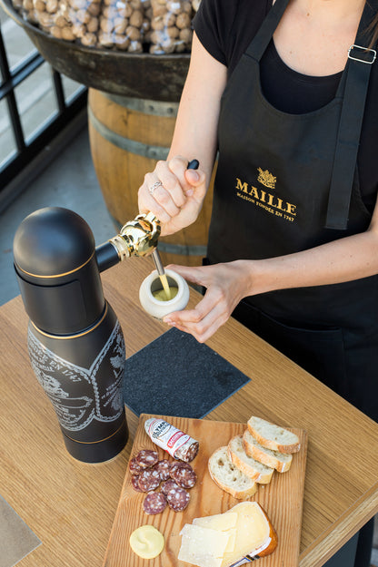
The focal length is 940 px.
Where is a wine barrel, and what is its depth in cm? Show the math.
Location: (137, 156)
Endpoints: (99, 91), (188, 265)
Apparent size = √((188 − 99)² + (265 − 91)²) = 195 px
Actual size ≈ 54.2 cm
Depth = focal length × actual size ÷ apparent size = 940 × 54.2 ÷ 195 = 261.3 cm
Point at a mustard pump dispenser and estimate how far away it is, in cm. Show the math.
Location: (78, 324)
Endpoints: (67, 210), (89, 460)
Apparent size = √((89 − 67)² + (460 − 210)²) = 251 px
Actual size ≈ 37.9 cm
Depth = focal length × actual size ÷ apparent size = 940 × 37.9 ÷ 251 = 141.9 cm
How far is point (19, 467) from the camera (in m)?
1.615
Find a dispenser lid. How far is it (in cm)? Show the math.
Location: (53, 242)
Endpoints: (14, 252), (92, 233)
Apparent size = √((92 − 14)² + (252 − 233)²) = 80 px
Actual size ≈ 11.3 cm
Depth = focal length × actual size ÷ apparent size = 940 × 11.3 ÷ 80 = 132.8 cm
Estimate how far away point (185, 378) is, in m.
1.751
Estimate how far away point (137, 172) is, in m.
2.591
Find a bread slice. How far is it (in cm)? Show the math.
Location: (273, 435)
Endpoints: (247, 423), (299, 449)
Apparent size = √((299 − 247)² + (449 − 423)²) = 58 px
Actual size ≈ 9.7 cm
Depth = focal length × actual size ÷ apparent size = 940 × 9.7 ÷ 58 = 157.2 cm
